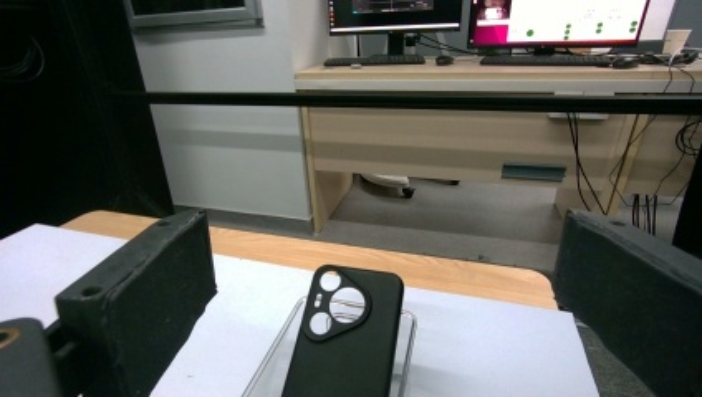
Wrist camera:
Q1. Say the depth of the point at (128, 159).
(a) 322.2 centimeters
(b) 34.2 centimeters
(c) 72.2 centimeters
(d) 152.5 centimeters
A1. (d) 152.5 centimeters

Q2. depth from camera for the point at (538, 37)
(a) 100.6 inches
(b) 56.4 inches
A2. (b) 56.4 inches

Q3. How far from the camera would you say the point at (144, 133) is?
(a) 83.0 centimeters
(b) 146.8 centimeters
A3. (b) 146.8 centimeters

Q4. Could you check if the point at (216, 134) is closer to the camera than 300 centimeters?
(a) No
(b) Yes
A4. (b) Yes

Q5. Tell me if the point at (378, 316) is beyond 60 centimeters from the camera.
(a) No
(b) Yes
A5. (a) No

